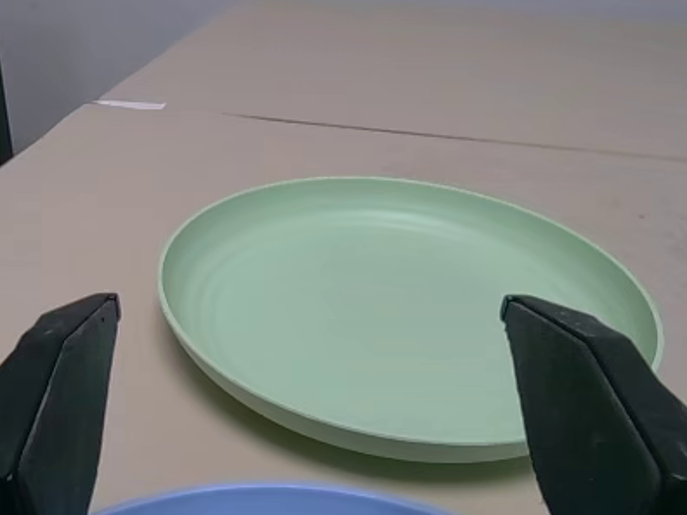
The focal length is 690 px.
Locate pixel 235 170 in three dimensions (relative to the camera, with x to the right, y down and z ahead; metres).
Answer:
(-0.066, -0.054, 0.416)

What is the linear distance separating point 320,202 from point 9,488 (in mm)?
278

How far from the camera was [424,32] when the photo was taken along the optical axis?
2.697ft

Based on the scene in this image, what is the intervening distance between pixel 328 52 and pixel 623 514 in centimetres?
67.0

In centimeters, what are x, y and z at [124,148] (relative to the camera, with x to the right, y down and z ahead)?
(-14.3, -7.2, 43.7)

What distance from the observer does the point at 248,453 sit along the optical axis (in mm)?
211

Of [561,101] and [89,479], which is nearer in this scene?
[89,479]

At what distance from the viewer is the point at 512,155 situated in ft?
1.547

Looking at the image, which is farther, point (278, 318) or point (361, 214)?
point (361, 214)

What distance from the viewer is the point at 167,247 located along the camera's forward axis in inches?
10.72

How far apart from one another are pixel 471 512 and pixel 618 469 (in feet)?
0.402

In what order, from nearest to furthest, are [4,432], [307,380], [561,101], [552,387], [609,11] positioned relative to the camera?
[4,432], [552,387], [307,380], [561,101], [609,11]

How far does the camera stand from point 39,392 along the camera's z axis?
0.084 m

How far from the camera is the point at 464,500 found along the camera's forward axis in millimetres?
205

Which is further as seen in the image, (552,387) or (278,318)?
(278,318)

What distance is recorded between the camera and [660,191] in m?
0.433

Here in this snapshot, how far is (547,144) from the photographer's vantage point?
49.7 centimetres

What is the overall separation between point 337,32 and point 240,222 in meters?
0.540

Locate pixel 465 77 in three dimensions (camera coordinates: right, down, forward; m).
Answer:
(0.112, -0.167, 0.652)

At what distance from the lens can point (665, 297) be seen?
323mm

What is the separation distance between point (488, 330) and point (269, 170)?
19.2cm

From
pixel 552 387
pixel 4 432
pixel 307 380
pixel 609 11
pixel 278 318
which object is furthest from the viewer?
pixel 609 11

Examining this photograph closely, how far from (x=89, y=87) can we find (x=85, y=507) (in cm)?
142.5
